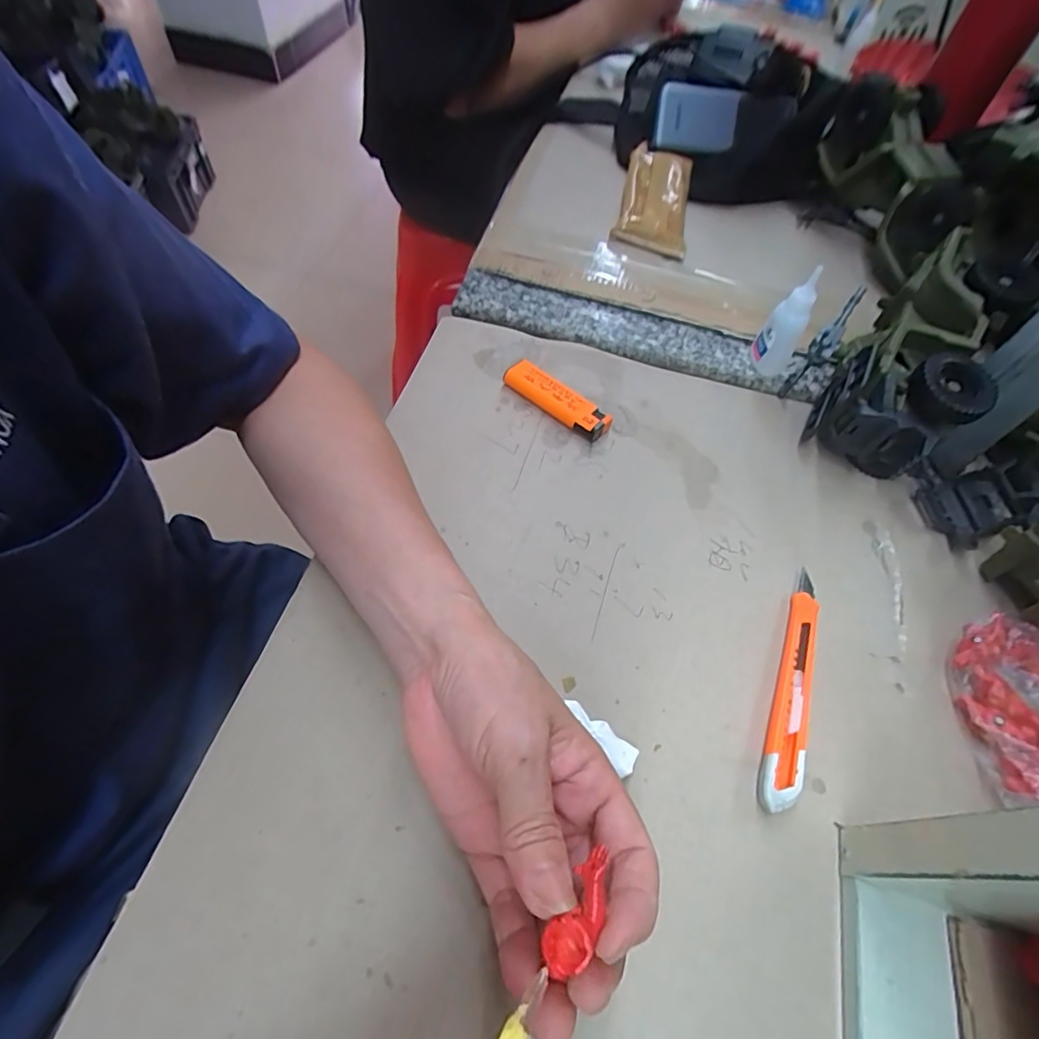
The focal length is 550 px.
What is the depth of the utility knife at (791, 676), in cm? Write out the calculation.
Edges: (806, 572), (772, 814)
Physical span across the line of sight ≈ 13.0 cm
Span in the image = √((806 - 772)² + (814 - 572)²) = 244 px
Depth = focal length × physical span / span in the image = 550 × 13.0 / 244 = 29.3 cm
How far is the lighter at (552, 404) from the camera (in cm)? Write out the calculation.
Edges: (508, 368), (606, 432)
Physical span across the line of sight ≈ 8.1 cm
Span in the image = √((606 - 508)² + (432 - 368)²) = 117 px
Depth = focal length × physical span / span in the image = 550 × 8.1 / 117 = 38.1 cm
